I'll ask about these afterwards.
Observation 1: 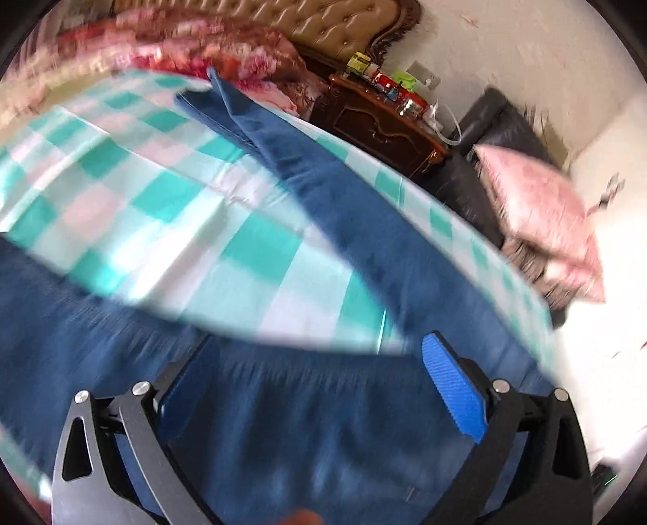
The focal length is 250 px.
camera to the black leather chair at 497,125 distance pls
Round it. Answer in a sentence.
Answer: The black leather chair at 497,125 appears at a camera distance of 78cm.
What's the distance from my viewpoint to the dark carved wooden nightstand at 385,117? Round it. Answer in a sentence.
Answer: The scene depth at the dark carved wooden nightstand at 385,117 is 80cm.
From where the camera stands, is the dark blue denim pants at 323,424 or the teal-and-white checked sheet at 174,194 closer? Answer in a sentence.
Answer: Comparing the dark blue denim pants at 323,424 with the teal-and-white checked sheet at 174,194, the nearer to the camera is the dark blue denim pants.
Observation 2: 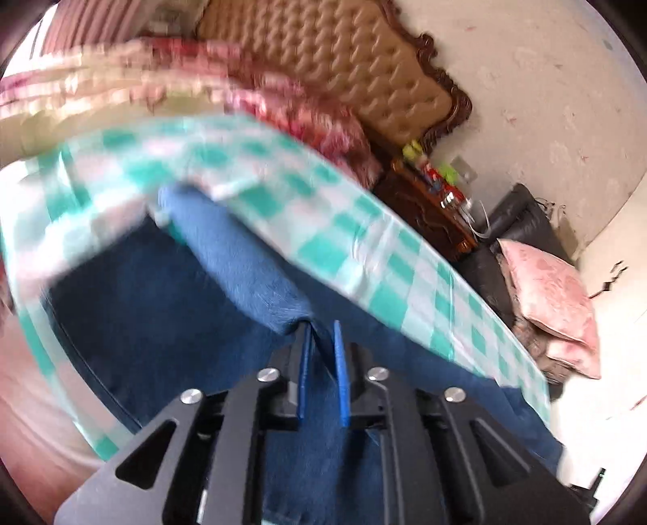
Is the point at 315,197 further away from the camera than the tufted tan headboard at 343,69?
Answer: No.
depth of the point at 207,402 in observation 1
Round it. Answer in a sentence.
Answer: In camera coordinates, the point at 207,402 in observation 1 has a depth of 13cm.
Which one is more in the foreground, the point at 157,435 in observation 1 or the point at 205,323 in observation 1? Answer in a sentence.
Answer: Weighing the point at 157,435 in observation 1 against the point at 205,323 in observation 1 for camera distance, the nearer is the point at 157,435 in observation 1.
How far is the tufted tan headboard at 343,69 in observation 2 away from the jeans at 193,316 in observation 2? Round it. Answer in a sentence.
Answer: The distance of the tufted tan headboard at 343,69 in observation 2 from the jeans at 193,316 in observation 2 is about 150cm.
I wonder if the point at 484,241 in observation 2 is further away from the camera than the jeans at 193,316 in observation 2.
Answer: Yes.
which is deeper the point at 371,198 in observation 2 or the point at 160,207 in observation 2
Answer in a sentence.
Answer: Out of the point at 371,198 in observation 2 and the point at 160,207 in observation 2, the one further from the camera is the point at 371,198 in observation 2.
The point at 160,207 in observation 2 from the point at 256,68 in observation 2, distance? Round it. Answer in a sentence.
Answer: Taking depth into account, the point at 160,207 in observation 2 and the point at 256,68 in observation 2 are 118cm apart.
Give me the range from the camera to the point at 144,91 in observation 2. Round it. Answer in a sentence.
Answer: The distance from the camera to the point at 144,91 in observation 2 comes out to 34cm.
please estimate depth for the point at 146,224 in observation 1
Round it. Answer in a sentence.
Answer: The z-distance from the camera to the point at 146,224 in observation 1 is 18cm.
